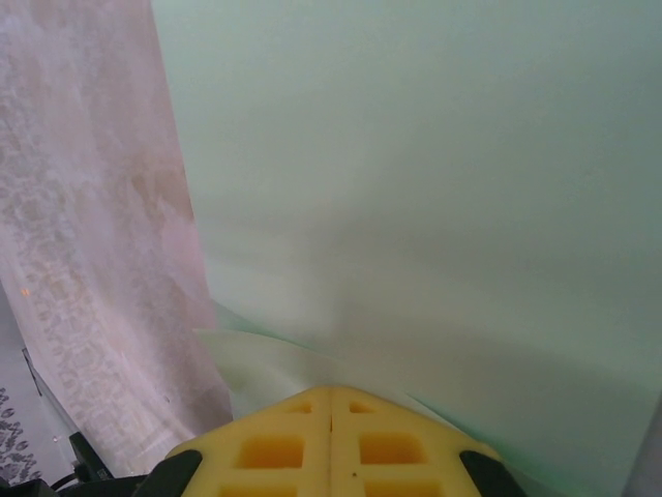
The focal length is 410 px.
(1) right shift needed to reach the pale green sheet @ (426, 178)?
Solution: yep
